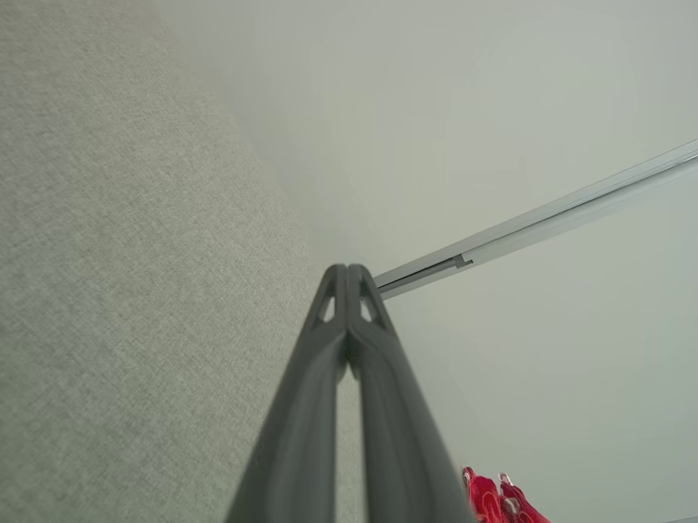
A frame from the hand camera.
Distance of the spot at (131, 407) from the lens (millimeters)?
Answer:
It's about 167 mm away.
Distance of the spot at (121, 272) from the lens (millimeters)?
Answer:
It's about 188 mm away.
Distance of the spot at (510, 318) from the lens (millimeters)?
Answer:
It's about 765 mm away.
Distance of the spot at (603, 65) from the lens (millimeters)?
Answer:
It's about 542 mm away.
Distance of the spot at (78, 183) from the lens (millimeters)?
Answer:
It's about 186 mm away.
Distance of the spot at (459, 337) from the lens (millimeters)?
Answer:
It's about 811 mm away.
